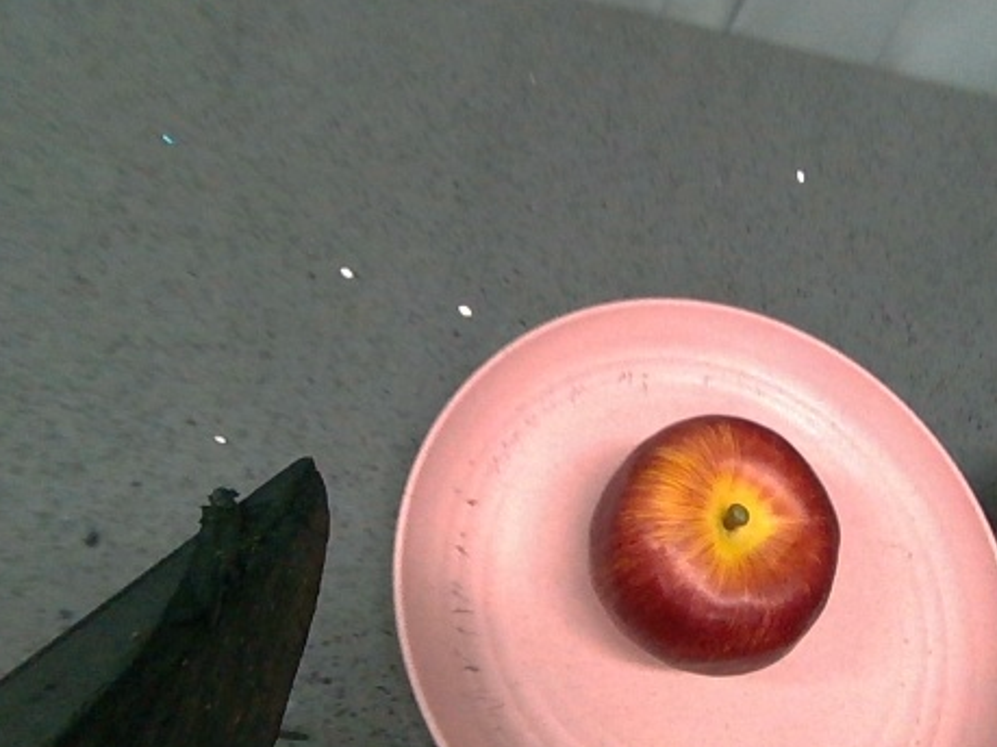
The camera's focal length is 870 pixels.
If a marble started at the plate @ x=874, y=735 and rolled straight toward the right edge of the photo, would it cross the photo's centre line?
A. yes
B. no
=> B. no
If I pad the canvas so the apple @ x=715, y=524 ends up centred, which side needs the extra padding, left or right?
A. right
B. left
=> A. right
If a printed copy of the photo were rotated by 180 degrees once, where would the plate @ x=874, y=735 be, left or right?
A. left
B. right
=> A. left
